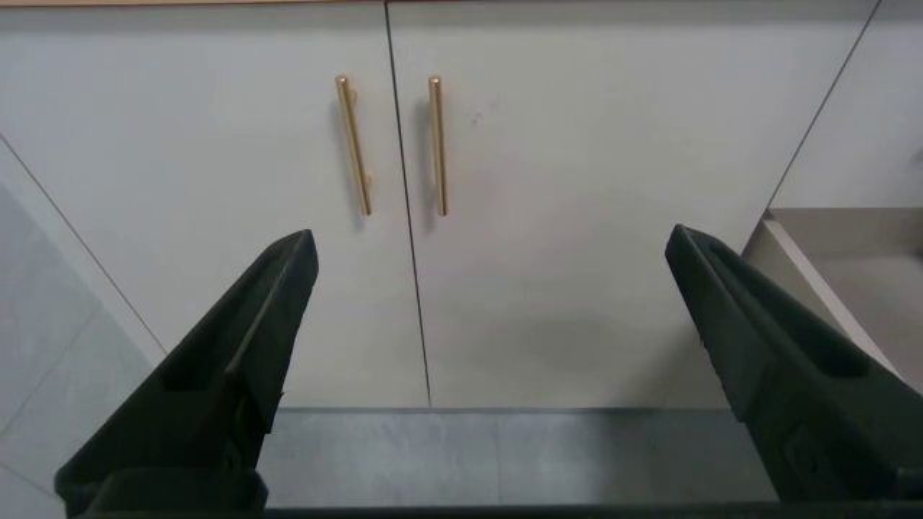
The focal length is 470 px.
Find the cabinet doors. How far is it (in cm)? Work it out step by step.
Location: (390, 216)
Edges: (60, 211), (404, 204)
Size in the image = sqrt((404 - 60)^2 + (211 - 204)^2) = 344 px
Actual size ≈ 37.7 cm
Distance from the camera = focal length * actual size / size in the image = 470 * 37.7 / 344 = 51.5 cm
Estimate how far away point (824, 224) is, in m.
0.580
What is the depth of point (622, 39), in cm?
39.5
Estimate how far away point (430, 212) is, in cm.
52.5
